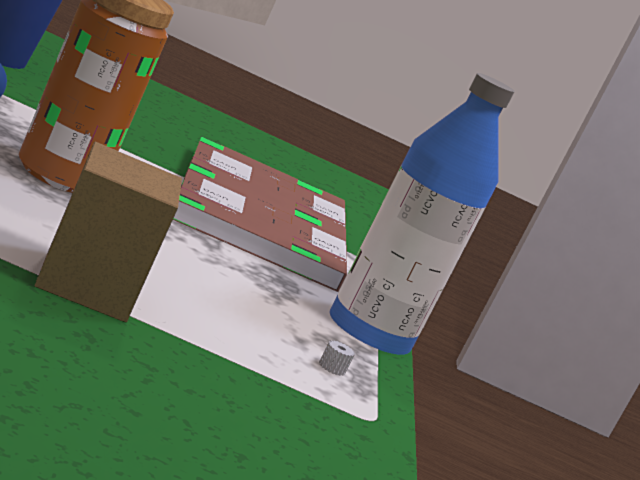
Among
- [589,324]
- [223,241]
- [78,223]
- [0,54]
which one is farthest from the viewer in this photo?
[589,324]

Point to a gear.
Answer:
(336,358)

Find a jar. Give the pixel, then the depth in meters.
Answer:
(94, 86), 0.998 meters

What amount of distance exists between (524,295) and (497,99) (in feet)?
7.79

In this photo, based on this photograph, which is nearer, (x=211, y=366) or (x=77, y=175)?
(x=211, y=366)

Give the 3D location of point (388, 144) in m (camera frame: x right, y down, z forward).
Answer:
(0.271, -0.378, 5.467)

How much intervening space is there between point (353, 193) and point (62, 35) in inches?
137.92

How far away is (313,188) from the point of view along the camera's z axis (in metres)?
1.28

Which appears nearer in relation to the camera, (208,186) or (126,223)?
(126,223)

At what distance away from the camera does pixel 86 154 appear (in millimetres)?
1017

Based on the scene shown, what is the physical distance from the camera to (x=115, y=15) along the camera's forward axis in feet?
3.24

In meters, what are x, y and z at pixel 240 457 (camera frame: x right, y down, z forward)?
(-0.044, 0.120, 0.762)

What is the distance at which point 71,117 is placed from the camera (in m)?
1.01

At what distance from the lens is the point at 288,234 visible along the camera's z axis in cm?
111.8

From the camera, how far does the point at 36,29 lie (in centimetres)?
126.2

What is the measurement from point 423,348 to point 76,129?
8.104ft

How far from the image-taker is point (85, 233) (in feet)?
2.75

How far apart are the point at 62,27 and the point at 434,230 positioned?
403.5 cm

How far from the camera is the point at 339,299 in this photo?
1.03 metres
